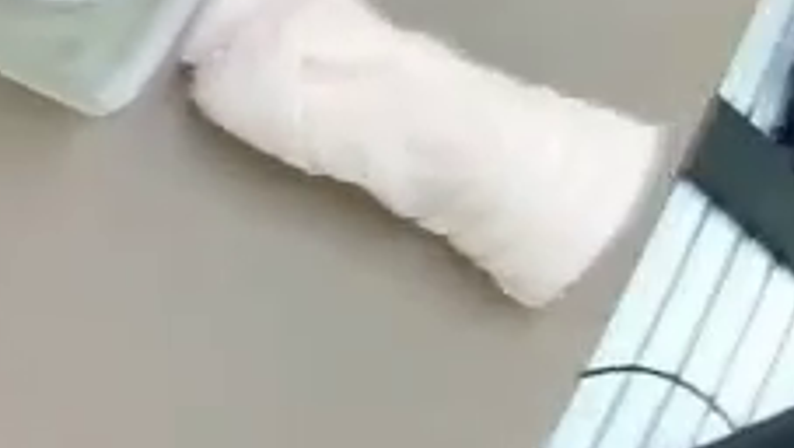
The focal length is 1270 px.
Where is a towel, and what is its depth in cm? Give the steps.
Location: (526, 173)
Opposite edges: (198, 21), (621, 232)
Size in pixels = sqrt((621 - 198)**2 + (232 - 21)**2) = 473 px
Actual size ~ 22.2 cm
Distance = focal length * actual size / size in pixels = 1270 * 22.2 / 473 = 59.6 cm
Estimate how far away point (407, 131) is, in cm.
56.9
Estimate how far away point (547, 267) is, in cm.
58.5
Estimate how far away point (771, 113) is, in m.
0.840
